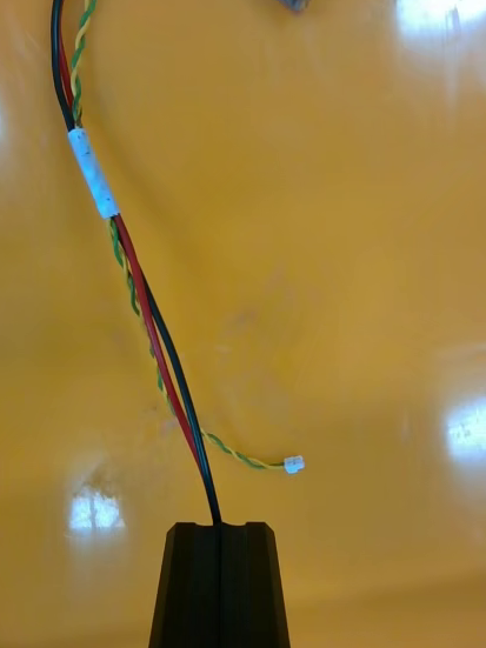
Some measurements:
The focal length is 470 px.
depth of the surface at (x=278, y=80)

12 cm.

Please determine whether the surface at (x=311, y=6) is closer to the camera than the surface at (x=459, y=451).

Yes.

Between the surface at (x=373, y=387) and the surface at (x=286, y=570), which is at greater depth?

The surface at (x=286, y=570).

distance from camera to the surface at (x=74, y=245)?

13 cm.

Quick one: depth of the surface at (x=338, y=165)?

13 cm.

